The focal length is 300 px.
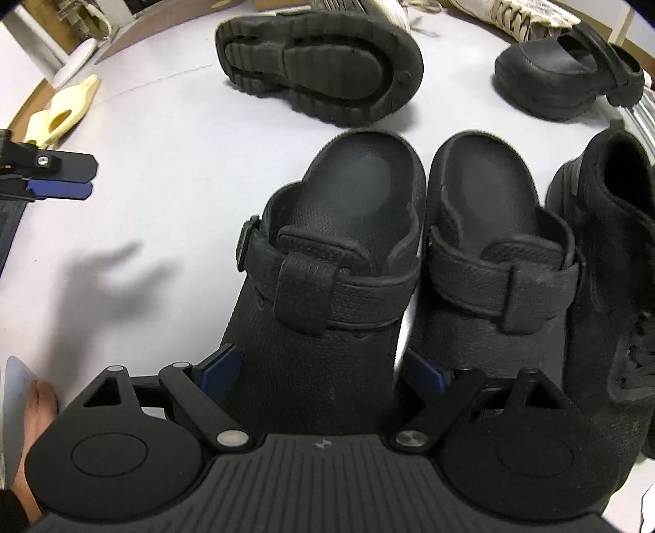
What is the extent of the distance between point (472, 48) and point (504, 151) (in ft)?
0.84

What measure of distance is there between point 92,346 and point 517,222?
0.41 metres

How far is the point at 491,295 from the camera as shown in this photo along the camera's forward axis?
0.13 metres

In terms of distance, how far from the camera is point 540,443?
0.157 ft

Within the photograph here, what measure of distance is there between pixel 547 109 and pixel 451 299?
298 mm

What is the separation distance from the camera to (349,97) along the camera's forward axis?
24.0 cm

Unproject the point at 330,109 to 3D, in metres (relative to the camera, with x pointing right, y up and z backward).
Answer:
(0.003, 0.161, -0.262)

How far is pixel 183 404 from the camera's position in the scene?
0.07 m

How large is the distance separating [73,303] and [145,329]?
13.5cm

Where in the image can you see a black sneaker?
(606, 287)

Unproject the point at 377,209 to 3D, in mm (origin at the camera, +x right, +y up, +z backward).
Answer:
(29, 40, -175)

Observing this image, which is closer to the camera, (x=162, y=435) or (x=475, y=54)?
(x=162, y=435)

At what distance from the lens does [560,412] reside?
0.181 feet

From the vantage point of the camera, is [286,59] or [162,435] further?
[286,59]

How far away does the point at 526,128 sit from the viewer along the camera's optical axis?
0.25 metres

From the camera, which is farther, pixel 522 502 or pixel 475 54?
pixel 475 54

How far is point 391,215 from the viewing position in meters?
0.17

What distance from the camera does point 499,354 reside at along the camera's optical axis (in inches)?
4.67
